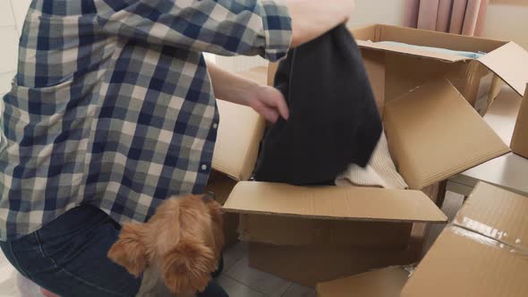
From where the picture was taken, the white folded clothing at (374, 171) is about 1432 millimetres away.
The estimated depth of the teal fabric at (437, 49) from the camera is 1922 millimetres.
The camera is separated from point (106, 121) by 1156 millimetres.
The camera is separated from the black garment by 1241 millimetres.
The depth of point (172, 216) is 1120 millimetres.
